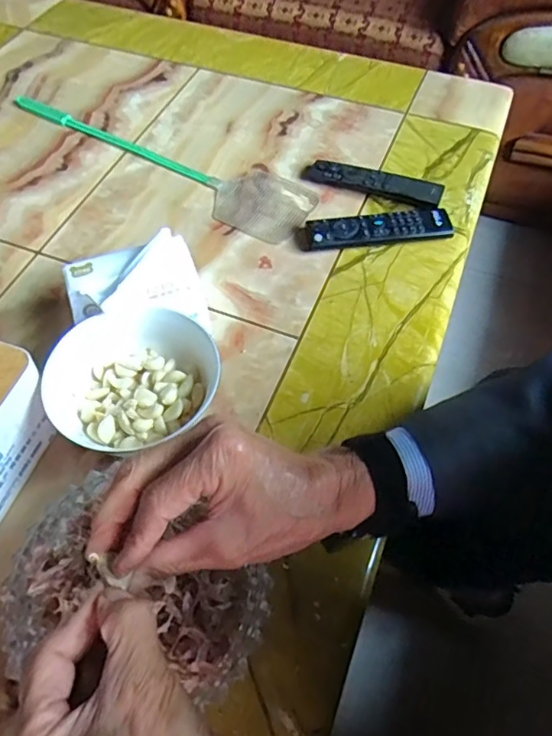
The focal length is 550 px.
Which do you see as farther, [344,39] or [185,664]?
[344,39]

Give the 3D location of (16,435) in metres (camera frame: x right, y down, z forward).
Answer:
(-0.206, 0.054, 0.439)

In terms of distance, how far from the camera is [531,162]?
1.209m

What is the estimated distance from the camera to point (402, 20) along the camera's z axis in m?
1.105

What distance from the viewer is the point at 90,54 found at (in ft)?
2.805

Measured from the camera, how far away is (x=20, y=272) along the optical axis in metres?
0.608

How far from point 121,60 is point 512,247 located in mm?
938

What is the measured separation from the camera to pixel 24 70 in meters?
0.837

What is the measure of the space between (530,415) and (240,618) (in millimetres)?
236

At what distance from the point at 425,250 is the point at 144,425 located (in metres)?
0.376

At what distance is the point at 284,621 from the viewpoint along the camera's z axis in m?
0.406

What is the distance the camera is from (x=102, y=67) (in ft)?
2.799

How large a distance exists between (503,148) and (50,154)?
37.23 inches

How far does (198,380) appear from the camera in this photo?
0.487 metres

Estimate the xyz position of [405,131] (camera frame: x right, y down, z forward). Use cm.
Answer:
(17.6, -32.1, 75.4)

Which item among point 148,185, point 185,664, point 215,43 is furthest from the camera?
point 215,43

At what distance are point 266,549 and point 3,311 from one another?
16.39 inches

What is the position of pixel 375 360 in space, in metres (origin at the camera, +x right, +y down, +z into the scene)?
(0.097, -0.007, 0.544)

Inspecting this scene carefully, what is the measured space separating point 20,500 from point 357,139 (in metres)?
0.599

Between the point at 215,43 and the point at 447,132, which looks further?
the point at 215,43

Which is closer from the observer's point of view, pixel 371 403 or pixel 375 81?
pixel 371 403

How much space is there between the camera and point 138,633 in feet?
0.859

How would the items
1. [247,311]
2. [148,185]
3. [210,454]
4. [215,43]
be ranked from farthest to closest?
[215,43]
[148,185]
[247,311]
[210,454]
